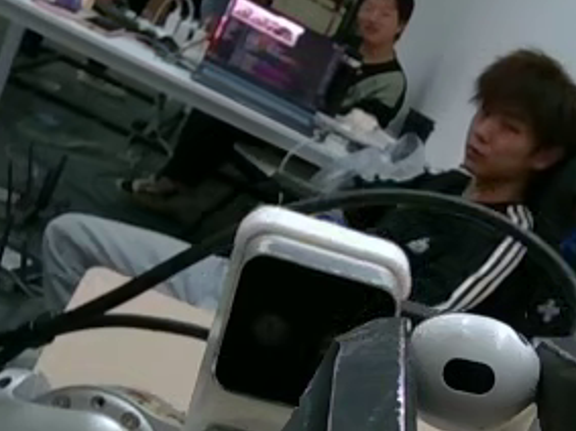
The earbud at (x=467, y=387) has a depth from the camera of 3.8 inches.
The surface at (x=318, y=251) has a depth from the camera of 7.6 inches.
The surface at (x=467, y=295) has a depth from the camera of 49.5 inches.
The surface at (x=21, y=364) has a depth from the camera of 11.4 inches.
The surface at (x=308, y=218) has a depth from the camera of 7.9 inches.
The surface at (x=367, y=291) has a depth from the camera of 7.6 inches.
